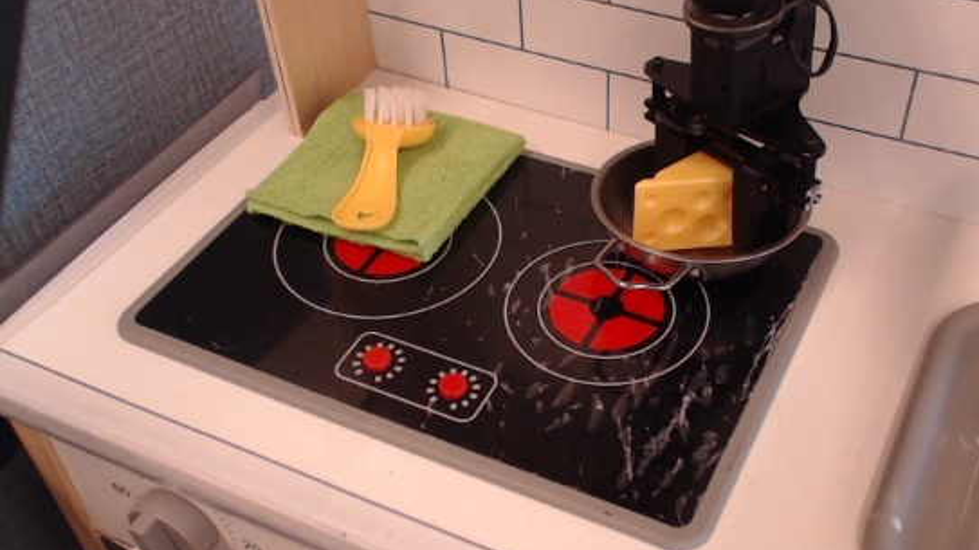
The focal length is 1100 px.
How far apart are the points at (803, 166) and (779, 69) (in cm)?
4.3
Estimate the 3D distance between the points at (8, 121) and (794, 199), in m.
0.340
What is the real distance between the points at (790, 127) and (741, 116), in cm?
2.1
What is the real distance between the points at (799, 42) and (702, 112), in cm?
4.9
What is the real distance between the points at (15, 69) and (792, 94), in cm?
35.5
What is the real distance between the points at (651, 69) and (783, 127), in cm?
7.5
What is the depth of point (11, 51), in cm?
16.7
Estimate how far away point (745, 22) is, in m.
0.427
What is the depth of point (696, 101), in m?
0.470
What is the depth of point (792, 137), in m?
0.446
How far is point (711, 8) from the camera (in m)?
0.432
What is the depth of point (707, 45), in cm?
44.7
